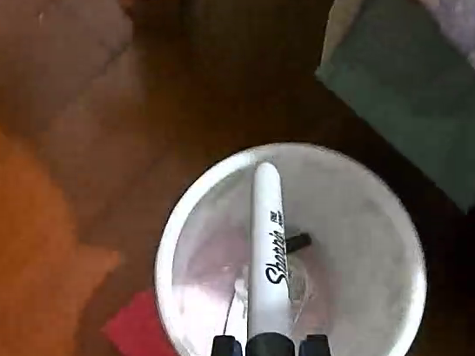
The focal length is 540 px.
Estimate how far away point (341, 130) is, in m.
0.586
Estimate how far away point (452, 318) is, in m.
0.557
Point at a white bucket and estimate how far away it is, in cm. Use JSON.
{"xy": [361, 272], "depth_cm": 42.5}
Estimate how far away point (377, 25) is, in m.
0.476
